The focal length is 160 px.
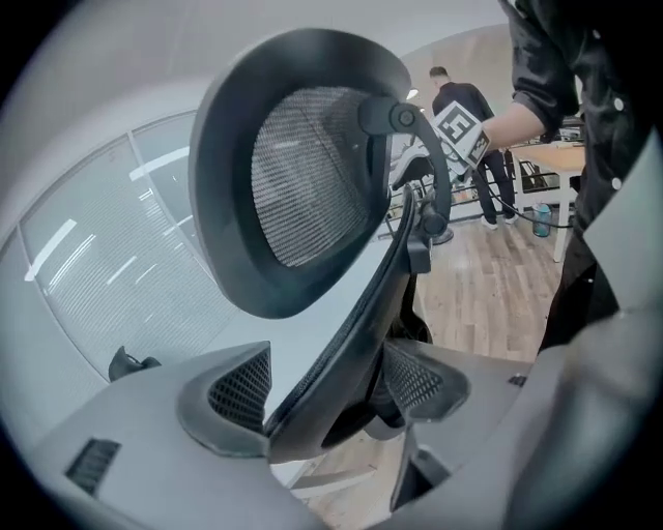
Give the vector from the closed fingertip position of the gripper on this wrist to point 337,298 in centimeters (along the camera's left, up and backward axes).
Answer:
(-1.6, -6.3, -43.3)

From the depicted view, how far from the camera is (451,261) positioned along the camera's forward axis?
1.226 m

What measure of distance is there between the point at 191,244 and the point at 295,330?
92.6 centimetres

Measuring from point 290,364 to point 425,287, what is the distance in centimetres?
122.9

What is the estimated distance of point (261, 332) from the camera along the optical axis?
1.950 ft

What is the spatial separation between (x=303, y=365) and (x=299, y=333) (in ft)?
0.410

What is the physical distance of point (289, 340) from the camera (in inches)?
18.82

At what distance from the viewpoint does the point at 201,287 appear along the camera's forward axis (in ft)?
2.780

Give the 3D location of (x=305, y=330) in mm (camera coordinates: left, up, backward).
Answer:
(82, -211, -481)

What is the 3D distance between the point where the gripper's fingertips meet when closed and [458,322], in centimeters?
113.0

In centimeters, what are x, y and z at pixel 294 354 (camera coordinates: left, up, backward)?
(10.4, -25.9, -41.3)

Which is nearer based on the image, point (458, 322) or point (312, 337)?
point (312, 337)

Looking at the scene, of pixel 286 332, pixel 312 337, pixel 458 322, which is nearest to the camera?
pixel 312 337

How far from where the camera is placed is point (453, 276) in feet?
3.594

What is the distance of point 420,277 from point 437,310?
395mm

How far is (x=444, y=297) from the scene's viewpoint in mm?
1012

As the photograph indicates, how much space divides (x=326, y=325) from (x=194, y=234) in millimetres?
1047

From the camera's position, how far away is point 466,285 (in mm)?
961

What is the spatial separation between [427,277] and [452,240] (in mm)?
596

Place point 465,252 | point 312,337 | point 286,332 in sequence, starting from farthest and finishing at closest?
point 465,252 > point 286,332 > point 312,337

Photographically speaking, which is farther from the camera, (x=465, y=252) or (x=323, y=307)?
(x=465, y=252)

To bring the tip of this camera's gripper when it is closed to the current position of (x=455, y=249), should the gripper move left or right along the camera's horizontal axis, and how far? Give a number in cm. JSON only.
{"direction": "right", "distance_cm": 121.9}

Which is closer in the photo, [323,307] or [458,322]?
[323,307]

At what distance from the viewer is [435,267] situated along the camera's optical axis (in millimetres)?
1291

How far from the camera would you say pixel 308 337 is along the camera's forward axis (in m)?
0.446

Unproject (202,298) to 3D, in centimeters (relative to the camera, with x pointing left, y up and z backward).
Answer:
(83.8, -21.5, -84.3)

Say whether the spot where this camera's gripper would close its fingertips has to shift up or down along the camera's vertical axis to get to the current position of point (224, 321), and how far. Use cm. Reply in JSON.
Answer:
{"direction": "down", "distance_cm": 33.1}
